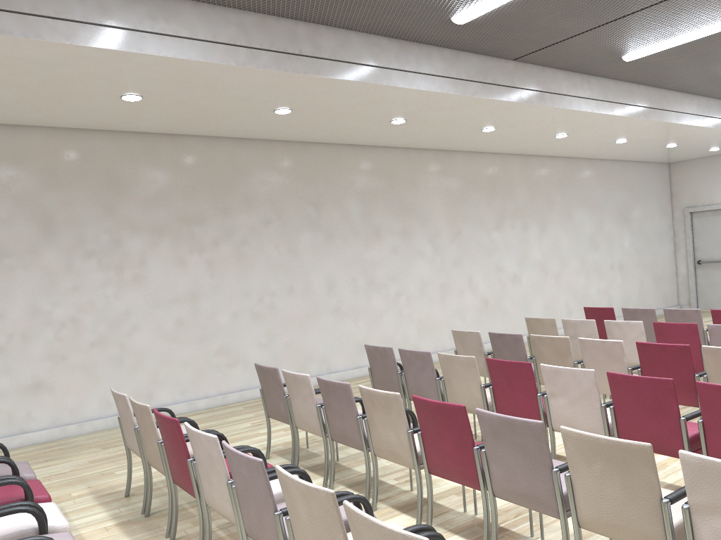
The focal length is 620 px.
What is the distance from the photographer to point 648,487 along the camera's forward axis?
8.62 ft

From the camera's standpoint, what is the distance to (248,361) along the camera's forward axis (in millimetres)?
8374

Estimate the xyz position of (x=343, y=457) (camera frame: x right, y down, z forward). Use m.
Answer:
(-0.15, 1.66, 5.56)

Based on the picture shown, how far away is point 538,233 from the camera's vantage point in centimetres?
1192

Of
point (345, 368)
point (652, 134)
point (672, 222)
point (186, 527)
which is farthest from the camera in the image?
point (672, 222)

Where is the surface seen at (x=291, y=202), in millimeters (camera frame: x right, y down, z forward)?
(-970, -959, 8825)

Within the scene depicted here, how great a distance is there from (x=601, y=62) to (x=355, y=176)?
3704 millimetres

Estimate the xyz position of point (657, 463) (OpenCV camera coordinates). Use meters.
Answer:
(2.30, 1.49, 4.84)

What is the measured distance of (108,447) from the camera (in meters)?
6.47

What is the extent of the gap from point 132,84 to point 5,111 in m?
1.58

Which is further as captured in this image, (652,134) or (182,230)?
(652,134)

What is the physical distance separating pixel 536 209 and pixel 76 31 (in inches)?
358

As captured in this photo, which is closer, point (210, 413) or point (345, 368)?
point (210, 413)

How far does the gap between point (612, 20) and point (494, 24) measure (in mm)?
1241

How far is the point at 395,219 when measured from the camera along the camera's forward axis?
9904 millimetres

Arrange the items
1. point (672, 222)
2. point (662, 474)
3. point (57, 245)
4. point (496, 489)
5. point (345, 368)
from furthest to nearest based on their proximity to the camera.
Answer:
1. point (672, 222)
2. point (345, 368)
3. point (57, 245)
4. point (662, 474)
5. point (496, 489)

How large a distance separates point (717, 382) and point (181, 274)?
19.5 ft

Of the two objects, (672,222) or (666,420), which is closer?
(666,420)

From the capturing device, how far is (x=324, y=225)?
913cm

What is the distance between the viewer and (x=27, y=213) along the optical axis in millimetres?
6897

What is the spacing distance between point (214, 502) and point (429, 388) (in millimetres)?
2632

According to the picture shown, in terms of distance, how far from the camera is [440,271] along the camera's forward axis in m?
10.4

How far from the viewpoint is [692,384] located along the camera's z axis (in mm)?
4934
